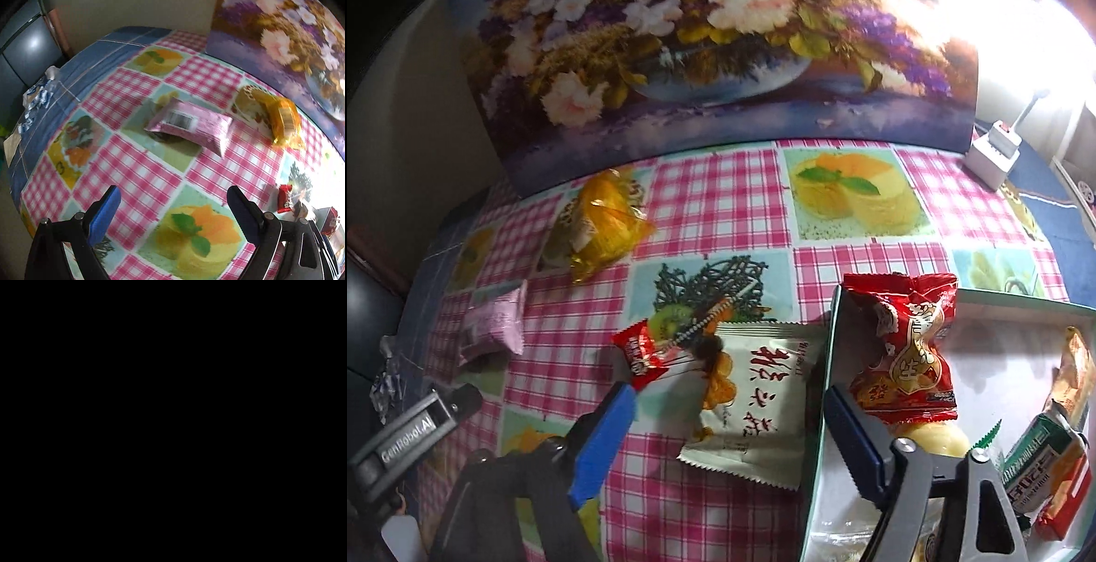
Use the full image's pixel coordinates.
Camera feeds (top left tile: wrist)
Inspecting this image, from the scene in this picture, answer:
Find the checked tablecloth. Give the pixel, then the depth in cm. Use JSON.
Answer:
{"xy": [137, 169], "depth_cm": 17.6}

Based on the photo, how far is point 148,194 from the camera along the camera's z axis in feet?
0.530

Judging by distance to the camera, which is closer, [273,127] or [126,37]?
[273,127]

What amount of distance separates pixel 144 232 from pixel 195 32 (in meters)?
0.503

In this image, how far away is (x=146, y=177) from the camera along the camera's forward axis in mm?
171

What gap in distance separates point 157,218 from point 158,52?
345 millimetres

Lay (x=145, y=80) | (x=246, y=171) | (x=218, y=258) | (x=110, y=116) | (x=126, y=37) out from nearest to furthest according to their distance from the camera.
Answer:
(x=218, y=258)
(x=246, y=171)
(x=110, y=116)
(x=145, y=80)
(x=126, y=37)

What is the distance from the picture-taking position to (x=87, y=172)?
0.176m

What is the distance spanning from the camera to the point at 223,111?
209 mm

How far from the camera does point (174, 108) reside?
17.2cm

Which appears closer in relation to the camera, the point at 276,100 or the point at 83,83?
the point at 276,100

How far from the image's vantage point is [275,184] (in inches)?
6.15

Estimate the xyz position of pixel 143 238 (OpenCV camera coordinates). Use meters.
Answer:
(-0.036, 0.121, 0.137)

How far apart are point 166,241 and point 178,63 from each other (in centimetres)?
31.4

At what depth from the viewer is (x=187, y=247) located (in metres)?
0.131

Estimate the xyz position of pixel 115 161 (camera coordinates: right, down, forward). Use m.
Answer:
(-0.080, 0.030, 0.181)

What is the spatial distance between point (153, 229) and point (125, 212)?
41 millimetres

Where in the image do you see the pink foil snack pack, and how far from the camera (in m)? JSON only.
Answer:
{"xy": [192, 126], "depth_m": 0.162}

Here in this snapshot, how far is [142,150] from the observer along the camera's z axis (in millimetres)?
188
